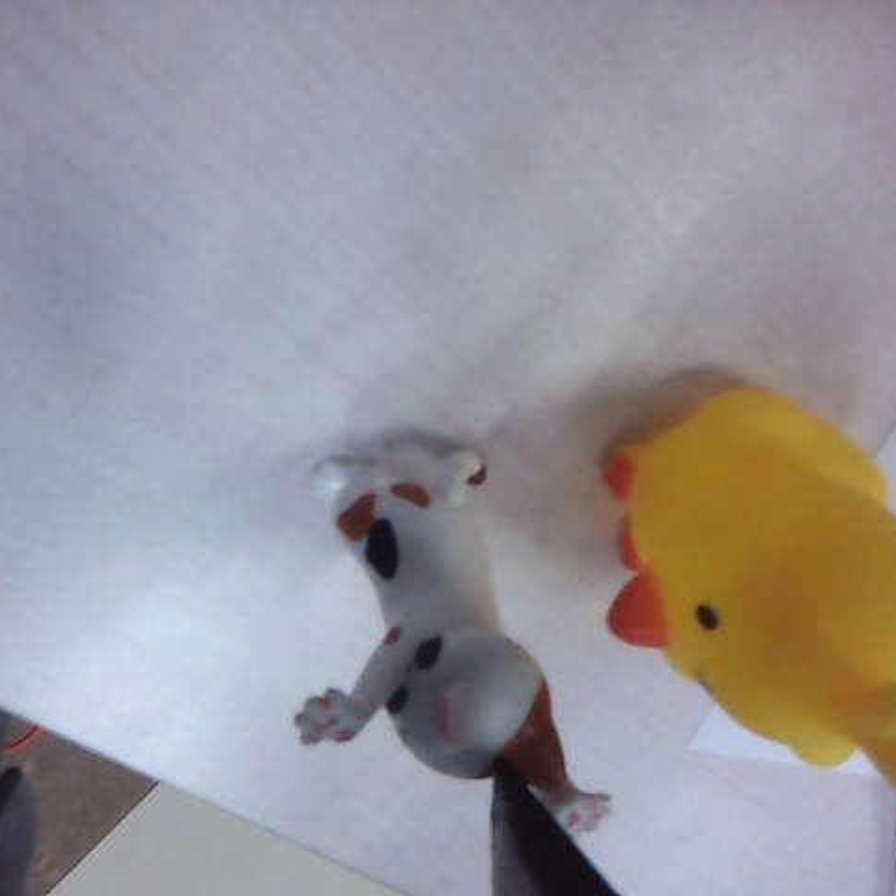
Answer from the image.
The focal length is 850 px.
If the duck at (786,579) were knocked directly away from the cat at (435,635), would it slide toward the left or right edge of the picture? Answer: right
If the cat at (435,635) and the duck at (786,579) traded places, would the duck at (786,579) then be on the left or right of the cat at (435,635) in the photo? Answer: left
